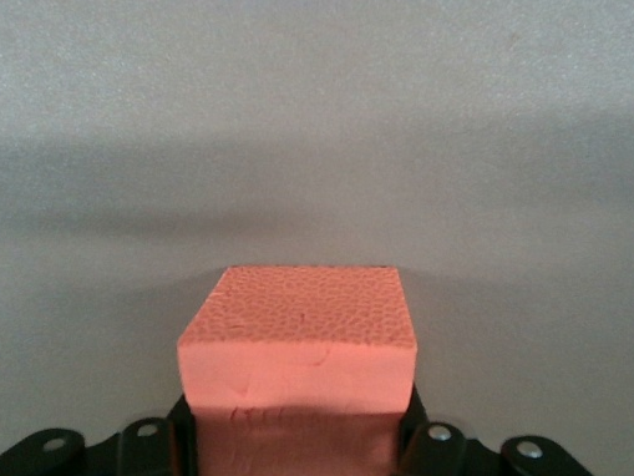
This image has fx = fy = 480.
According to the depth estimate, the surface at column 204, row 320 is 13 centimetres from the camera.
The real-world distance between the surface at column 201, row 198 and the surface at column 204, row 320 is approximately 5 centimetres.
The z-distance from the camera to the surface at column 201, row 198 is 17 centimetres.
